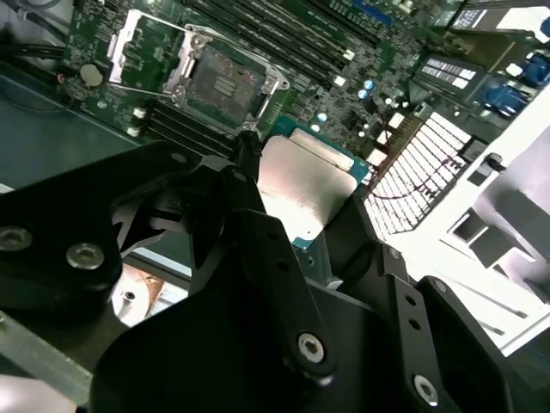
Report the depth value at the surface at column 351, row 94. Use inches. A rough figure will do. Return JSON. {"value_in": 12}
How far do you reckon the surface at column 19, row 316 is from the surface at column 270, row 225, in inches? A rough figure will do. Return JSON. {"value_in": 2}
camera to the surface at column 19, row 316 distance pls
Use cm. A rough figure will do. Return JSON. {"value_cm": 6}
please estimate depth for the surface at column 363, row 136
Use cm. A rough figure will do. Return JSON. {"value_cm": 33}
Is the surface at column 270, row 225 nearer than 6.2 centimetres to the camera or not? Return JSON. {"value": false}
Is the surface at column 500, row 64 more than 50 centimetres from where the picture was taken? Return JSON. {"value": false}
